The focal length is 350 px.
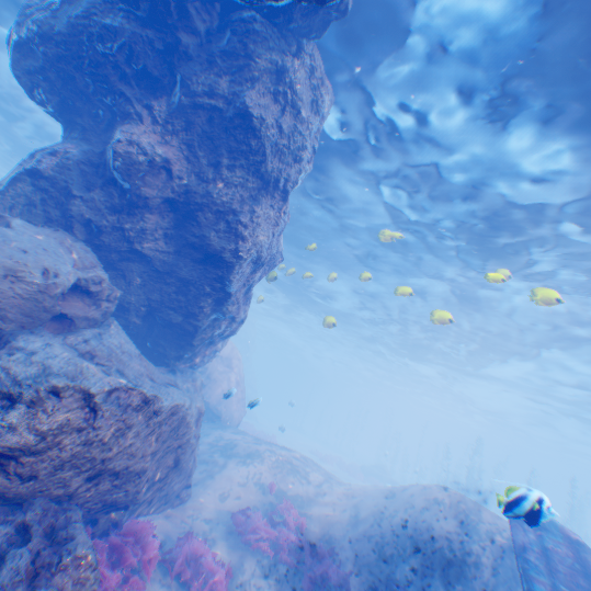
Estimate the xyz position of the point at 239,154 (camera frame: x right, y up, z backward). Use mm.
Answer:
(-1380, 3503, -8422)

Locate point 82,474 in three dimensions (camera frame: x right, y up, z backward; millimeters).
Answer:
(-3415, -2844, -5709)

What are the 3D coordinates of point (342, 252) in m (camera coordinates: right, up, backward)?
(2.74, 2.57, -20.48)

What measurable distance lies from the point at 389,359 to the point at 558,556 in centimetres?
3569

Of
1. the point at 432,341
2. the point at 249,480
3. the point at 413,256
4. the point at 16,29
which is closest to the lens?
the point at 16,29

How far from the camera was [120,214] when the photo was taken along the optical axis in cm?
823

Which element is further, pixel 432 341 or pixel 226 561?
pixel 432 341

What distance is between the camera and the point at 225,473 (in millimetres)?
12623

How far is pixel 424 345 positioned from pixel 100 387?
30326 millimetres

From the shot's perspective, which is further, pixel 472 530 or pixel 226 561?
pixel 472 530

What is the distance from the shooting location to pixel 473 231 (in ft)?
46.3

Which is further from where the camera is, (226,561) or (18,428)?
(226,561)

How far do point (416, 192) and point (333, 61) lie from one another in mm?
5748

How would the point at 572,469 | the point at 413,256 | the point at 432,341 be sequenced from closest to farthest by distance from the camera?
1. the point at 413,256
2. the point at 432,341
3. the point at 572,469

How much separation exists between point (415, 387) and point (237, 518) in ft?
165

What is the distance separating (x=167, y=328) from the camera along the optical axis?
33.2 feet

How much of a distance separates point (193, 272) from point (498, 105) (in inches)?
354

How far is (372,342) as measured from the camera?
38732 mm

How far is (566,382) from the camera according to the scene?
87.3 feet

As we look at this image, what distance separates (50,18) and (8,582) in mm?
9756

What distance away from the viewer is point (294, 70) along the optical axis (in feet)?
26.7

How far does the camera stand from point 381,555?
10317 millimetres

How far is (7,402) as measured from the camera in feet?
15.9
